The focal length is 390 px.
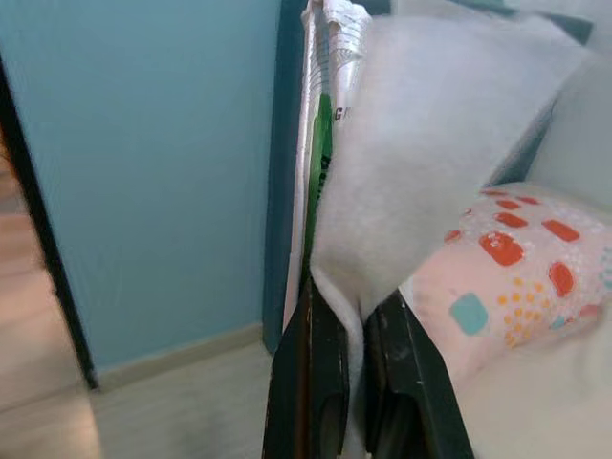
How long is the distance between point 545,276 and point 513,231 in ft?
0.287

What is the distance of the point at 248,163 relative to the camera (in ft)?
2.730

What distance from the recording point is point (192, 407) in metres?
0.959

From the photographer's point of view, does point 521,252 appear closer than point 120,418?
Yes

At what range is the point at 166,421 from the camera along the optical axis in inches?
36.37

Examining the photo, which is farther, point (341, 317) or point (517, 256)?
point (517, 256)

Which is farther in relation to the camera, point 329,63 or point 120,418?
point 120,418

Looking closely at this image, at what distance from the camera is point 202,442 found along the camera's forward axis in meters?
0.889

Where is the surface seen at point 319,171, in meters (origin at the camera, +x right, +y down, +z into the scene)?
(0.003, -0.014, 0.107)

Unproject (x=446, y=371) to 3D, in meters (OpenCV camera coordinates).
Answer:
(0.024, 0.026, 0.069)

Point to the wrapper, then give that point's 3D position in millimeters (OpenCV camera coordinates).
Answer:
(320, 115), at (4, -33, 119)

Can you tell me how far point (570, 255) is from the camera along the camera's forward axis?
63.7cm

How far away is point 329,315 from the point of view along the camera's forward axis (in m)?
0.072

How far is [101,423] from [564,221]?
107.5cm

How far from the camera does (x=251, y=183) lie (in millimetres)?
861

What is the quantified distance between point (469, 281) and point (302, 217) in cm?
51.6

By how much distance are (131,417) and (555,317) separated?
0.918 metres

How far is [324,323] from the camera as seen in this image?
71mm
